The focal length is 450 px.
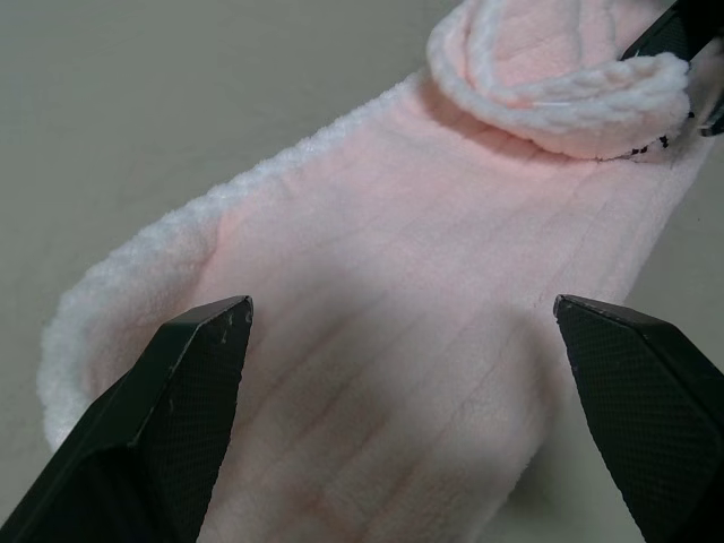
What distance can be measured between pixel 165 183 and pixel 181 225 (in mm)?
63

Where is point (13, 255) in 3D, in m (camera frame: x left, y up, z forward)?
(0.123, 0.007, 0.154)

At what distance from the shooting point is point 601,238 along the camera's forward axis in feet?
0.47

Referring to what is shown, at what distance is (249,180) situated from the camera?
146 millimetres

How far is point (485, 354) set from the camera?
115mm

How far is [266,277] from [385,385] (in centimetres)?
4.4

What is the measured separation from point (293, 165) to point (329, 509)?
0.11 m

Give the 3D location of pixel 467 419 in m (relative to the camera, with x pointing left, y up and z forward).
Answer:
(-0.025, -0.034, 0.105)

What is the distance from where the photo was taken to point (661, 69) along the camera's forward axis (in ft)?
0.49

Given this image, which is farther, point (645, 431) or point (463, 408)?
point (463, 408)

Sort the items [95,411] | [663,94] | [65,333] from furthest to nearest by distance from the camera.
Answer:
[663,94] > [65,333] > [95,411]

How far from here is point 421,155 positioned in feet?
0.56

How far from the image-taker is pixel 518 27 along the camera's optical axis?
0.592 ft

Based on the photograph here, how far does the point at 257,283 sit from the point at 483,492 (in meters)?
0.08

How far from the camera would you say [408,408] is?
10.5cm

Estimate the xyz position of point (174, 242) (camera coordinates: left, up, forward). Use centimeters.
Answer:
(5.0, 0.8, 11.7)

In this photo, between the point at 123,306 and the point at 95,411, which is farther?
the point at 123,306

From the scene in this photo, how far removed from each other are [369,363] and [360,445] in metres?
0.02

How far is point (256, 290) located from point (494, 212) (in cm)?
8.3

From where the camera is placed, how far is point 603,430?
0.272ft

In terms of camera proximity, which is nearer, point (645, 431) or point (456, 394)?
point (645, 431)

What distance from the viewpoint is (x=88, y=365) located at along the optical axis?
91mm

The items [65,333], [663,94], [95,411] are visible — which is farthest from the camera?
[663,94]
